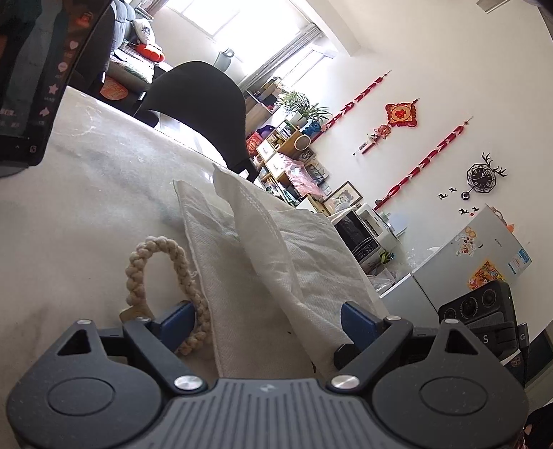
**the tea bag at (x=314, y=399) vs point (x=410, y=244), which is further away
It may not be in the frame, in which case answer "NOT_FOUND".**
NOT_FOUND

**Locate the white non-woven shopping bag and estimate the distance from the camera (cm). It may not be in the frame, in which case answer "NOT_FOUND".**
(x=259, y=259), 19 centimetres

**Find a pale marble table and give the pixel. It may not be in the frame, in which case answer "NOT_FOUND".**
(x=76, y=216)

